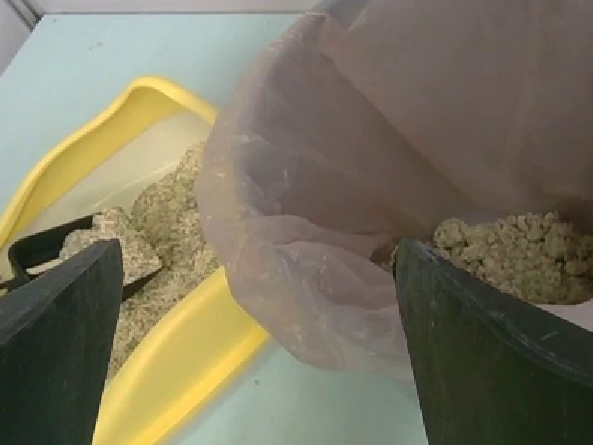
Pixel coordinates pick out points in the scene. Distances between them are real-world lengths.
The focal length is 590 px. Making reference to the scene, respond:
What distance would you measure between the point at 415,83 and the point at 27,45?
75.9 cm

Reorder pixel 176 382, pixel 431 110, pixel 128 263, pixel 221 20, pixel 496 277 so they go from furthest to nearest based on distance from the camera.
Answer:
pixel 221 20
pixel 128 263
pixel 496 277
pixel 176 382
pixel 431 110

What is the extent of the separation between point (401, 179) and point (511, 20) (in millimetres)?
135

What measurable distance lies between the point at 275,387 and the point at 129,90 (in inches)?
11.55

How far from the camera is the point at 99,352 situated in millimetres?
129

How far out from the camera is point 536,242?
1.583 feet

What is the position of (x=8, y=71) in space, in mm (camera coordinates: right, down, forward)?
(-454, -237, 883)

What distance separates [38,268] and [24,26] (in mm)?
635

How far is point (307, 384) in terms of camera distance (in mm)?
509

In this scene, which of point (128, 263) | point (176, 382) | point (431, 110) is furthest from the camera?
point (128, 263)

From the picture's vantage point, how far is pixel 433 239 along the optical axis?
0.507m

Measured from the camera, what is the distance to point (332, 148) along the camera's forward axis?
0.359 m

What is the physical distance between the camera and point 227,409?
0.516m

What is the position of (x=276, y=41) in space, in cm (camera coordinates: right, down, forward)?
(-1.1, -10.3, 32.9)

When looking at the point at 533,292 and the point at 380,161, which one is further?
the point at 533,292

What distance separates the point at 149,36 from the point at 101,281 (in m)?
0.760

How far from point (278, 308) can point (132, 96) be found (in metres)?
0.353

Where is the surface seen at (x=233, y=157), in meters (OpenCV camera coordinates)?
(-0.031, -0.032, 0.289)

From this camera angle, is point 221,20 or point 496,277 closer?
point 496,277

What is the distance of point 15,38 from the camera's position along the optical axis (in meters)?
0.953

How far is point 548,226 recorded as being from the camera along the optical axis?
0.485m

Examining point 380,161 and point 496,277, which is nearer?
point 380,161

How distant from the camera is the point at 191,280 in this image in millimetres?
528
